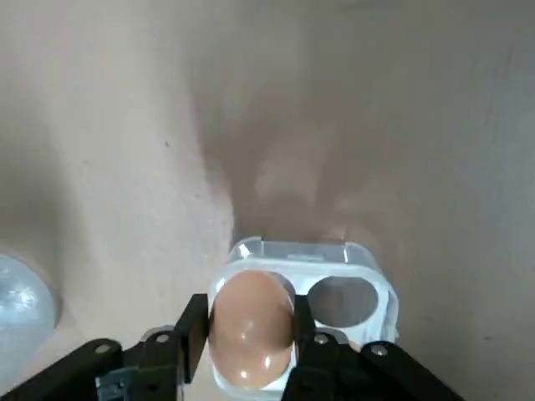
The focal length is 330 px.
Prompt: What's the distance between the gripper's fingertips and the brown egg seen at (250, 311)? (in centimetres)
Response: The brown egg seen at (250, 311) is 1.8 cm away.

